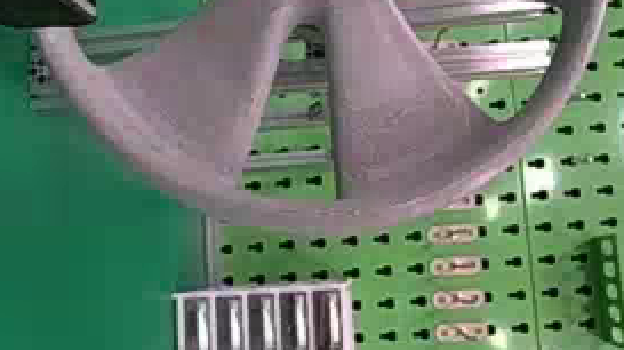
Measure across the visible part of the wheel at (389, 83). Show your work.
Actual span ≈ 23.7 cm
Endpoints: (62, 83), (574, 83)
Span in the image = 574 - 62 = 512 px
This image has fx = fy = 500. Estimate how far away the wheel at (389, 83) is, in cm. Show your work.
Distance from the camera = focal length × actual span / span in the image = 500 × 23.7 / 512 = 23.1 cm
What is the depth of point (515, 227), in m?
0.761
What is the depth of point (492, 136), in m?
0.238
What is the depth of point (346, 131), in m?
0.249
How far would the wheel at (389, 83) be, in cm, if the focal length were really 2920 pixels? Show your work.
Distance from the camera = focal length × actual span / span in the image = 2920 × 23.7 / 512 = 135.2 cm
